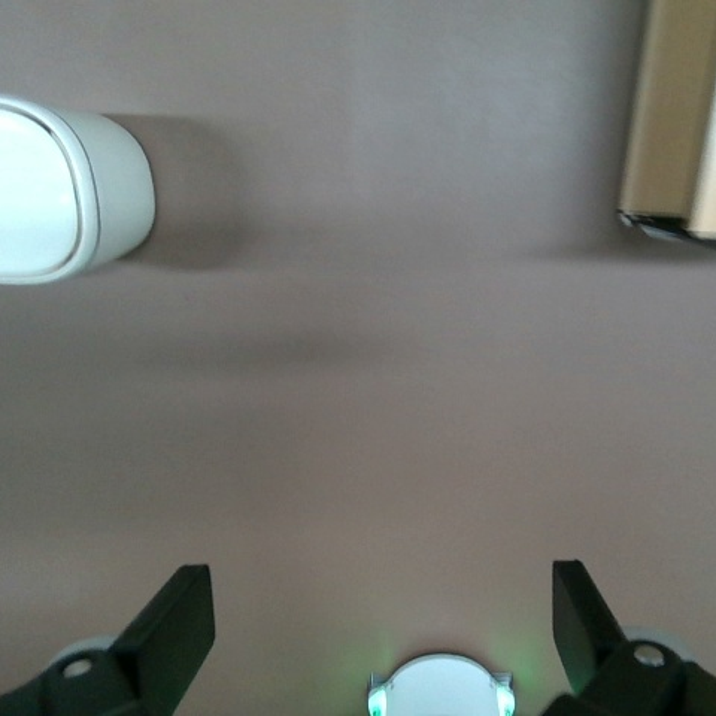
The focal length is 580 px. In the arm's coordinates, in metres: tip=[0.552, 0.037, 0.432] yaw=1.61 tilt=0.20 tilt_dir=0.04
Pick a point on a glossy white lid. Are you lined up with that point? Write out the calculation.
Glossy white lid: pixel (11, 212)
Spot straight below the gripper: (415, 268)
Error right in the image ≈ -0.286 m
Error up in the image ≈ 0.072 m
Image right, in the arm's axes = (cos(yaw), sin(yaw)) = (cos(1.61), sin(1.61)) = (-0.039, 0.999)
Image up, in the arm's axes = (-sin(yaw), cos(yaw)) = (-0.999, -0.039)
Move = error right × image right + error up × image up = -0.286 × (-0.039, 0.999) + 0.072 × (-0.999, -0.039) = (-0.061, -0.289) m
Goal = tip + move = (0.552, 0.037) + (-0.061, -0.289) = (0.491, -0.252) m
Distance to move = √((-0.061)² + (-0.289)²) = 0.295 m
Lined up (within 0.02 m)? 0.295 ≥ 0.02, so no
